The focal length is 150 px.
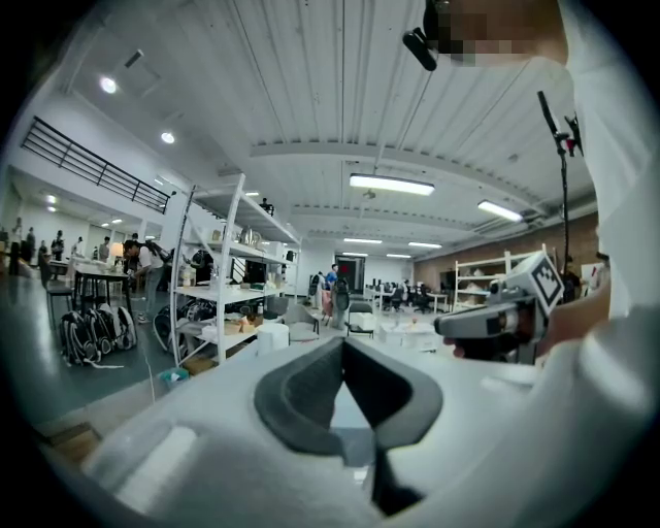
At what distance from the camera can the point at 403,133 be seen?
4.559ft

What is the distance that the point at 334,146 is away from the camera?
1.65 metres

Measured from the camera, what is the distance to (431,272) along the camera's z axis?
5494mm

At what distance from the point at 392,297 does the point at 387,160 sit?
170.55 inches

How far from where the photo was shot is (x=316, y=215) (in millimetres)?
3538

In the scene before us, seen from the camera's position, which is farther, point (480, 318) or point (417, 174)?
point (417, 174)

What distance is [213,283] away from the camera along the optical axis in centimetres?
107.3

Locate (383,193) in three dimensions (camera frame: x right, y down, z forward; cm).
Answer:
(84.8, -130.2, 276.2)

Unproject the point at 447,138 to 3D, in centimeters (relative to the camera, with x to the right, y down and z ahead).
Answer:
(126.6, -144.0, 130.9)

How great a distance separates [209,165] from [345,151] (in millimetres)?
5853

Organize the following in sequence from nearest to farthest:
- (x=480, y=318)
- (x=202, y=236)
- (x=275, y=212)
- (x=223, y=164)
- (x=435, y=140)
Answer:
1. (x=480, y=318)
2. (x=202, y=236)
3. (x=435, y=140)
4. (x=275, y=212)
5. (x=223, y=164)

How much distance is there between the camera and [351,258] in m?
5.48

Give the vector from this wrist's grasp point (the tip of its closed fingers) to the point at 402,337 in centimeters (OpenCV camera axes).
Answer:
(102.7, 117.3, 215.5)

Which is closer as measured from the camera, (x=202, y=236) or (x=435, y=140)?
(x=202, y=236)

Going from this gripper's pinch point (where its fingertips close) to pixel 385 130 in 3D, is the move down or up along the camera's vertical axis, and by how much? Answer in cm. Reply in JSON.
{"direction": "up", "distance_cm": 149.2}

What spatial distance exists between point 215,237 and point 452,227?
15.430 feet

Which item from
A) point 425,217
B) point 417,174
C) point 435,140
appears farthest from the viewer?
point 425,217

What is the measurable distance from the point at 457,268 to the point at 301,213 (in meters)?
4.90

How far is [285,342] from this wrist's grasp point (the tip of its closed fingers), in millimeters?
611

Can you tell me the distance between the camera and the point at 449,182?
6.728ft

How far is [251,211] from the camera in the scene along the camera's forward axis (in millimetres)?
1463

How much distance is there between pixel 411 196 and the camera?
271.3 cm

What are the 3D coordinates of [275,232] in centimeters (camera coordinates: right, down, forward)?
(-92.8, -43.6, 220.3)

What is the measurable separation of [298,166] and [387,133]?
1370 millimetres

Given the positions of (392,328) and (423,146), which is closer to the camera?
(423,146)

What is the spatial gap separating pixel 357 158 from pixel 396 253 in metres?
3.91

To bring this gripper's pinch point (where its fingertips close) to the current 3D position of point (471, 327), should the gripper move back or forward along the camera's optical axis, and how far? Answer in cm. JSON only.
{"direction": "forward", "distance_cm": 2.8}
